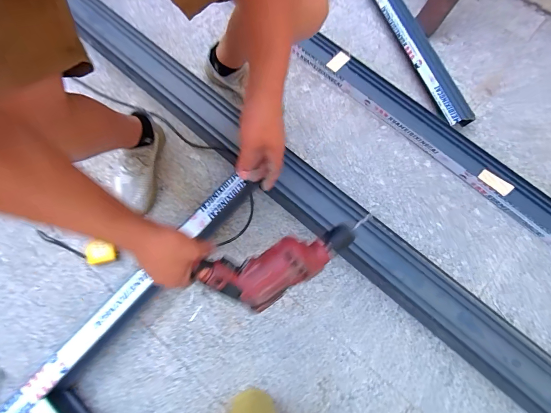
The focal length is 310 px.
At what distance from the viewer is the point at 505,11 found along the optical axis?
45.91 inches

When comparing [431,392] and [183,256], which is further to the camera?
[431,392]

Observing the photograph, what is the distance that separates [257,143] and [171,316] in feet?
1.831

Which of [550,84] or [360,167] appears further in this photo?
[550,84]

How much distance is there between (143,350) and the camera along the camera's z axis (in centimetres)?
76.3

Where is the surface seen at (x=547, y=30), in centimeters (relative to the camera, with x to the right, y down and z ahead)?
(92.7, -60.5, 114.3)

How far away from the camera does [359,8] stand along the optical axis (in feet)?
3.699

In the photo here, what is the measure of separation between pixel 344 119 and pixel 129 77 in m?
0.699

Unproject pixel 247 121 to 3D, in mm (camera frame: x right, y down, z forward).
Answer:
(-41, -122, 451)

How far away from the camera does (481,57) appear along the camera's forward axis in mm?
1113

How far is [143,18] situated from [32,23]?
2.716ft

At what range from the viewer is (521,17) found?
117.7 cm

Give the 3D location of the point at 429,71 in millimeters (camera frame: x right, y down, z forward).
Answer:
(464, -410, 987)

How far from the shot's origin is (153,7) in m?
1.100

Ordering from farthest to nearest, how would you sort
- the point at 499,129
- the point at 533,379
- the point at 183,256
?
the point at 499,129
the point at 533,379
the point at 183,256

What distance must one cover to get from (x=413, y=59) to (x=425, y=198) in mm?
452

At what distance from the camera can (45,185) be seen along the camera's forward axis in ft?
1.014

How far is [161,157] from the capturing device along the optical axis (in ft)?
3.034

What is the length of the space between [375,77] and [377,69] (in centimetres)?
4.4

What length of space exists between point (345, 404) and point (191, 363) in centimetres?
38.4

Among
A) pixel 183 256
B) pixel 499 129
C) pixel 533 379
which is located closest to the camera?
pixel 183 256

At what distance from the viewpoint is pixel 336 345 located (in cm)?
80.1

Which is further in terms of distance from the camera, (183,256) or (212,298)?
(212,298)
